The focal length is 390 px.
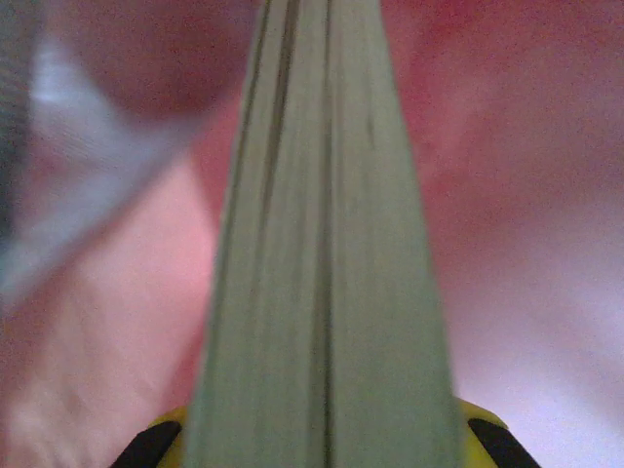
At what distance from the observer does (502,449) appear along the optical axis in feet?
0.179

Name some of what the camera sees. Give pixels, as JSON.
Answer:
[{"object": "book", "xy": [323, 244]}]

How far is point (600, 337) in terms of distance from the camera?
0.179 meters

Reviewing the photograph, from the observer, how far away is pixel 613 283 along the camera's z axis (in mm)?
175

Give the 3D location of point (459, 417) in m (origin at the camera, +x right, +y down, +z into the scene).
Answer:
(0.024, 0.030, 0.063)

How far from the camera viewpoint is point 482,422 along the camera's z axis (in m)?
0.061

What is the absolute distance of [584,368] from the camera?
184 mm

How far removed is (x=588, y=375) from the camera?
0.183 m

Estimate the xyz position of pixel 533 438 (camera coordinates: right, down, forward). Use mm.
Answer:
(119, 107, 204)

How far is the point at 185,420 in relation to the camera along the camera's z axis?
6.4 centimetres

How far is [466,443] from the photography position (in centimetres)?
5.7
